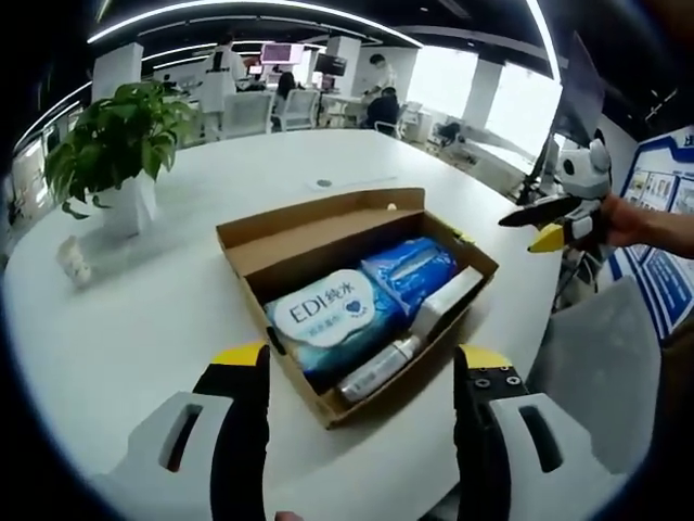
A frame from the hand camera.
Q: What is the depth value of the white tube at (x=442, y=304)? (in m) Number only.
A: 0.251
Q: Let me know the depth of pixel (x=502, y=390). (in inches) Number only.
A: 2.4
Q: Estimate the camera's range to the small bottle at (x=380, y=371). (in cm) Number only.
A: 21.3
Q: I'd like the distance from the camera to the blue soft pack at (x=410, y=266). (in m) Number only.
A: 0.302
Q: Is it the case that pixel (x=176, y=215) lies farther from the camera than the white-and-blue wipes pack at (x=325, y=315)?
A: yes
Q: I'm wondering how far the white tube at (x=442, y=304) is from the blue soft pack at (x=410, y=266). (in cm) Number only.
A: 7.2
